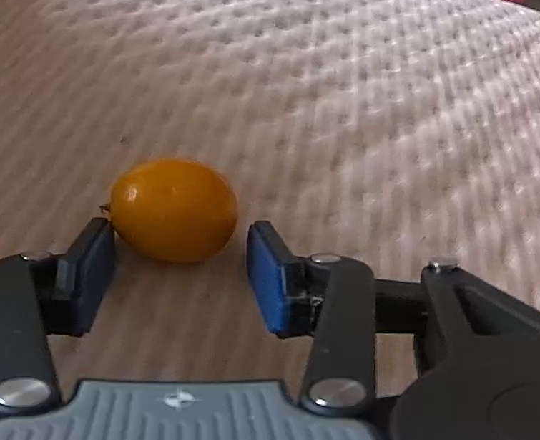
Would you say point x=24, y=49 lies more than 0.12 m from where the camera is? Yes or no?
yes
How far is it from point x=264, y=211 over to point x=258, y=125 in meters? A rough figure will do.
0.05
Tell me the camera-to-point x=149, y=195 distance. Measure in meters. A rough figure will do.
0.15
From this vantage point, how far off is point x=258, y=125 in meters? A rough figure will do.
0.23
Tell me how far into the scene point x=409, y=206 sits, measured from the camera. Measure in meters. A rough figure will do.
0.21
